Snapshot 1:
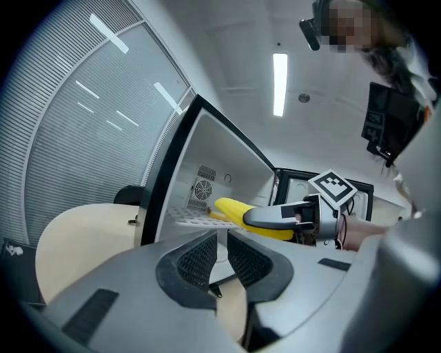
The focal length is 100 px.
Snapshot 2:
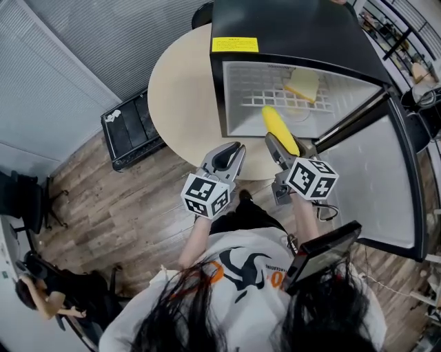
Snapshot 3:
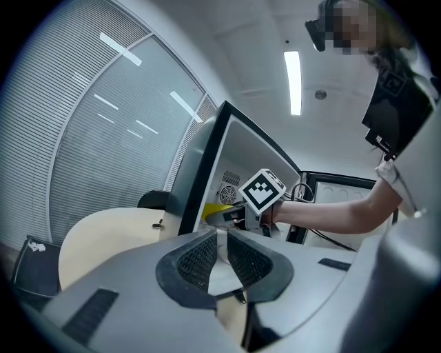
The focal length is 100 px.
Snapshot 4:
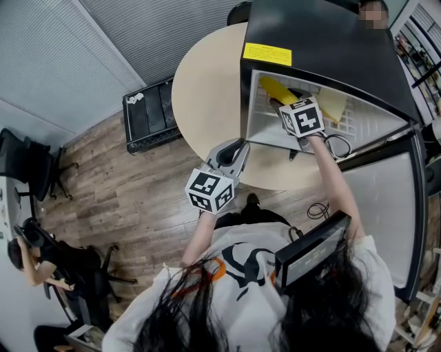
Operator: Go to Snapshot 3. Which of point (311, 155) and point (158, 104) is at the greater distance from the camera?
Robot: Point (311, 155)
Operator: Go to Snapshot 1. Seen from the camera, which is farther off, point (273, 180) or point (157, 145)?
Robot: Point (157, 145)
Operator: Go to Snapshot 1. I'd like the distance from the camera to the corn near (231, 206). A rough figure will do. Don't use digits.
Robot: Eight inches
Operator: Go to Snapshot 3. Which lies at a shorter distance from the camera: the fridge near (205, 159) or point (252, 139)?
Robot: The fridge near (205, 159)
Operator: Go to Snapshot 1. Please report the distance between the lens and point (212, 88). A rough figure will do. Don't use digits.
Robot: Sixty-six inches
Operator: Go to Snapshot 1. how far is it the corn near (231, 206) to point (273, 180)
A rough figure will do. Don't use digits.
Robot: Eleven inches
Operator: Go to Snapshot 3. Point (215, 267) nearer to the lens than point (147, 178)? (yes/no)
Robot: Yes
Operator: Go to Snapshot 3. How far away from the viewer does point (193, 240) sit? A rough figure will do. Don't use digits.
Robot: Three inches
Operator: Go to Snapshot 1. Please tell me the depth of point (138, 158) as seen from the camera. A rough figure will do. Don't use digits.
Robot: Thirty-six inches
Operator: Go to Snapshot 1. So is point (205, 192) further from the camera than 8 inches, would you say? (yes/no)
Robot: Yes
